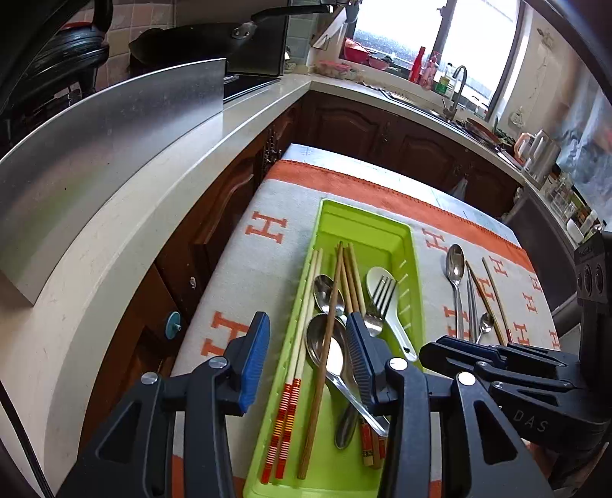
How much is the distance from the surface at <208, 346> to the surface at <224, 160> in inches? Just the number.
7.8
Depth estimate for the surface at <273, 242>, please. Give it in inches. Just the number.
10.8
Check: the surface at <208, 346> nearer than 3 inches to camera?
No.
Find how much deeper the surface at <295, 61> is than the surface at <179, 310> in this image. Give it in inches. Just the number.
18.1
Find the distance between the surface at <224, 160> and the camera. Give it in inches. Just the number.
9.5
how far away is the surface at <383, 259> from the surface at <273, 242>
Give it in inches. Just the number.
5.5
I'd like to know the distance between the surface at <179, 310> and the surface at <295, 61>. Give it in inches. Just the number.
40.0
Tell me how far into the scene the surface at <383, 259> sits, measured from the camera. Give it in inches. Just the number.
11.4
